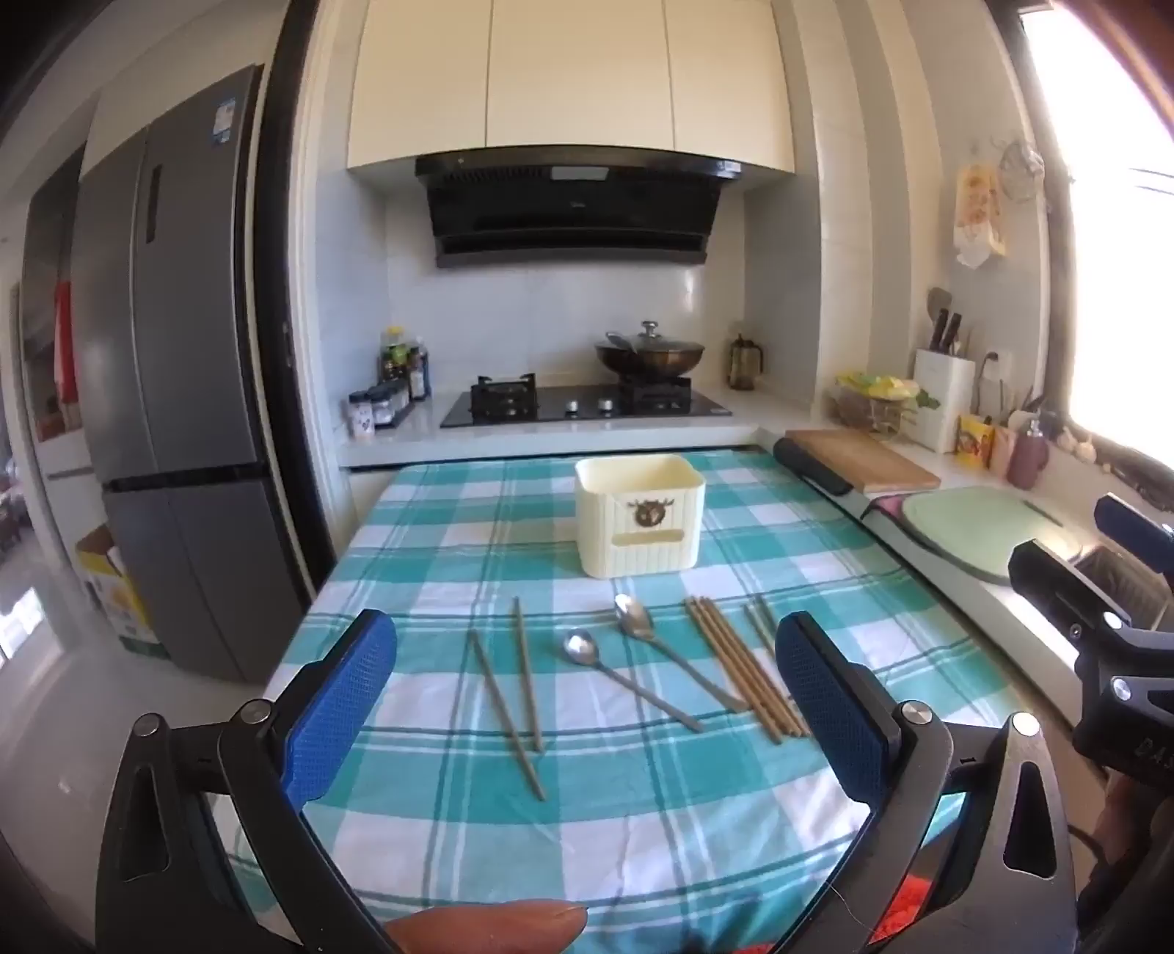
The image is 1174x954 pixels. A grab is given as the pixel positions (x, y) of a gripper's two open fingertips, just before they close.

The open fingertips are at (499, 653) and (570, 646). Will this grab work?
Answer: No

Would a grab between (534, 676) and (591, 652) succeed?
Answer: No

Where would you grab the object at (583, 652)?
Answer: [[547, 647], [616, 655]]

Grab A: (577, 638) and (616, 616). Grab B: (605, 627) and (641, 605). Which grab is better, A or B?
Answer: B

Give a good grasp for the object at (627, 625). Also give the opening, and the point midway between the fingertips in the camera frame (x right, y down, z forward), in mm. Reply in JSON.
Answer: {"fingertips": [[599, 616], [656, 611]], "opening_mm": 66, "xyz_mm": [53, 148, 511]}

